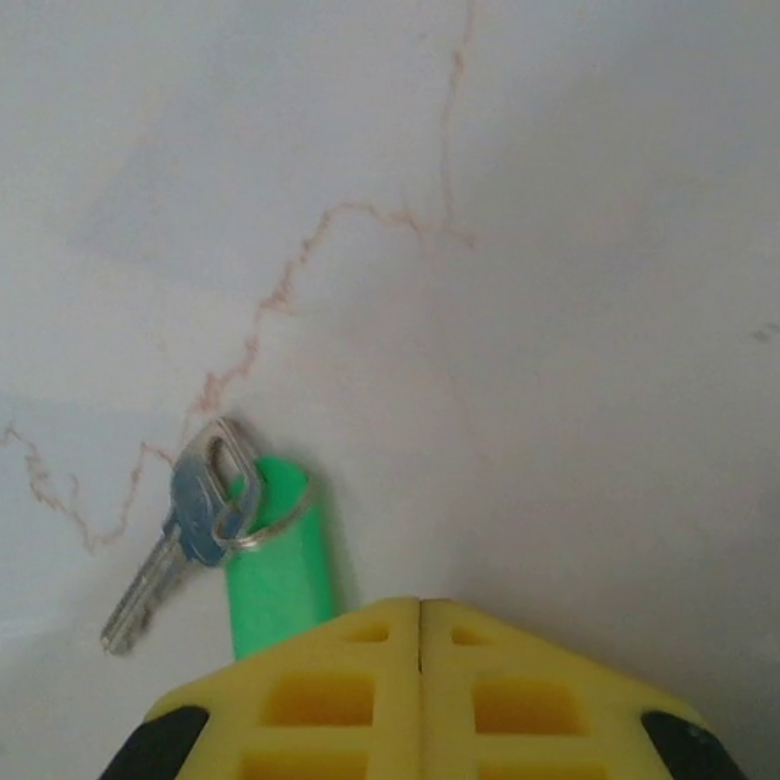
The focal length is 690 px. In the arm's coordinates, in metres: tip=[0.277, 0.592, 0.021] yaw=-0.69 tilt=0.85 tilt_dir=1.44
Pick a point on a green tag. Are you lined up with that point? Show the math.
Green tag: at (278, 571)
Going straight down, the gripper lands at: (439, 630)
Error right in the image ~ -0.027 m
Error up in the image ~ 0.008 m
Image right, in the arm's axes = (cos(yaw), sin(yaw)) = (cos(-0.69), sin(-0.69)) = (0.771, -0.637)
Image up, in the arm's axes = (-sin(yaw), cos(yaw)) = (0.637, 0.771)
Move = error right * image right + error up * image up = -0.027 * (0.771, -0.637) + 0.008 * (0.637, 0.771) = (-0.016, 0.023) m
Target = tip + move = (0.277, 0.592) + (-0.016, 0.023) = (0.261, 0.615) m
Length of the move = sqrt((-0.016)**2 + 0.023**2) = 0.028 m
Lined up (within 0.02 m)? 0.028 >= 0.02, so no
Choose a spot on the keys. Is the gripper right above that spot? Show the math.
Keys: at (225, 536)
Going straight down, the gripper lands at: (439, 630)
Error right in the image ~ -0.036 m
Error up in the image ~ 0.013 m
Image right, in the arm's axes = (cos(yaw), sin(yaw)) = (cos(-0.69), sin(-0.69)) = (0.771, -0.637)
Image up, in the arm's axes = (-sin(yaw), cos(yaw)) = (0.637, 0.771)
Move = error right * image right + error up * image up = -0.036 * (0.771, -0.637) + 0.013 * (0.637, 0.771) = (-0.019, 0.033) m
Target = tip + move = (0.277, 0.592) + (-0.019, 0.033) = (0.258, 0.625) m
Length of the move = sqrt((-0.019)**2 + 0.033**2) = 0.038 m
Lined up (within 0.02 m)? 0.038 >= 0.02, so no
